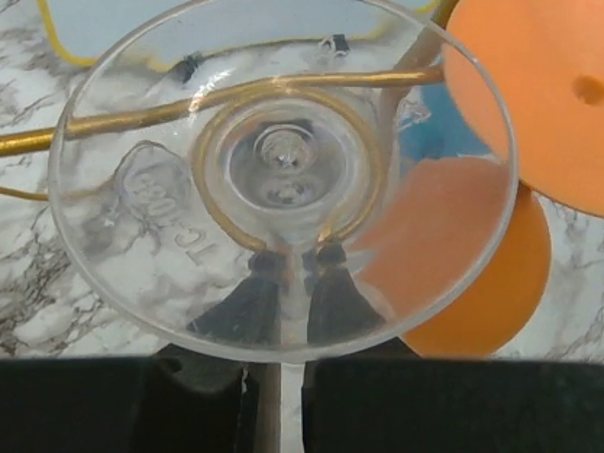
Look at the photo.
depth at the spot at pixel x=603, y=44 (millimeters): 136
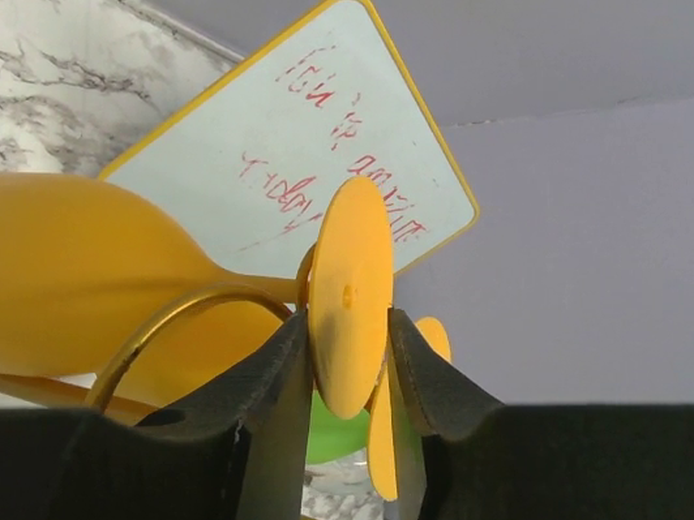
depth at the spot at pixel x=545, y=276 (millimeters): 836
